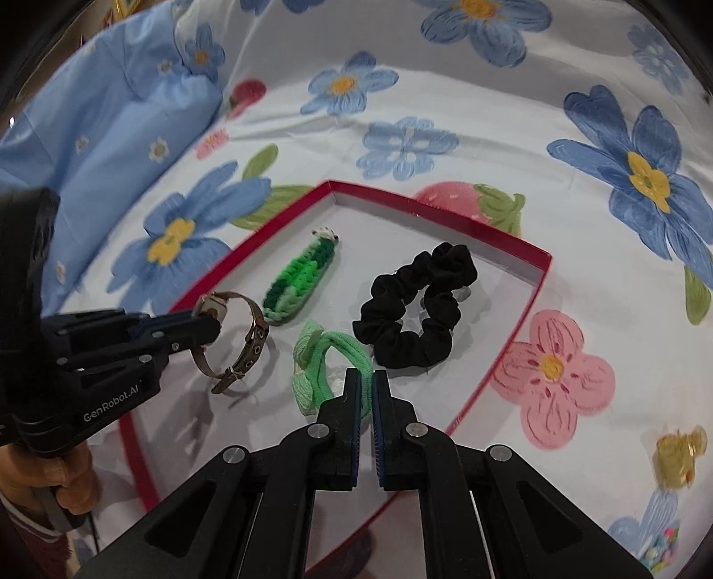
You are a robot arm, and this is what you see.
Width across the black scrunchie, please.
5 cm

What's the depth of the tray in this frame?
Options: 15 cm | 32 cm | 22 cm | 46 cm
15 cm

